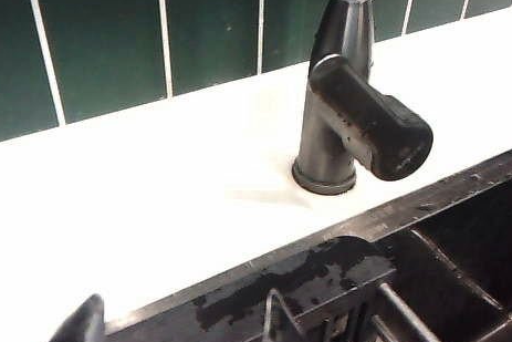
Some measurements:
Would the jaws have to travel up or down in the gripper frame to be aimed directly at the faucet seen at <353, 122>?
down
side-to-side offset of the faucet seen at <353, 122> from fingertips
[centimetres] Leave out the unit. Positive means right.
7
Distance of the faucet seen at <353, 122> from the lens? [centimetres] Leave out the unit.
26
